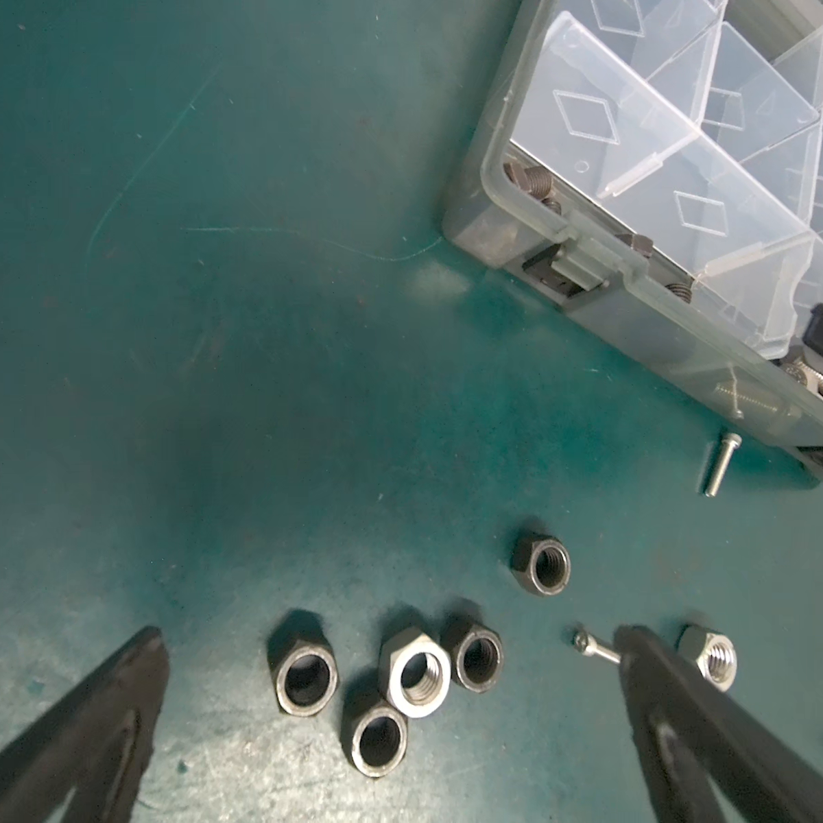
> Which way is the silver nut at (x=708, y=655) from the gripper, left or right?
right
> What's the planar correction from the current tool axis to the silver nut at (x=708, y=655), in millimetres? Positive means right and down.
151, 109
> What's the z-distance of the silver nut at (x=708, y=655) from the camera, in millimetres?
216
